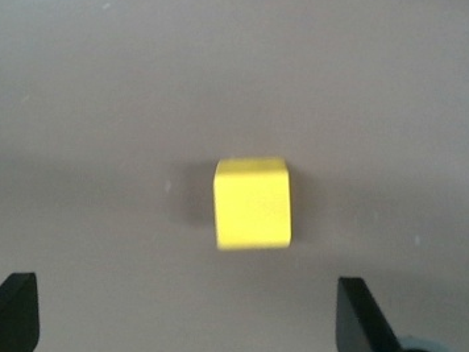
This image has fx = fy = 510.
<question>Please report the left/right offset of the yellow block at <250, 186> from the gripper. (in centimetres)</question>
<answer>2.9 right</answer>
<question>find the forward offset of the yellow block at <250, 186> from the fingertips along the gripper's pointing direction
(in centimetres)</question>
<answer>17.8</answer>
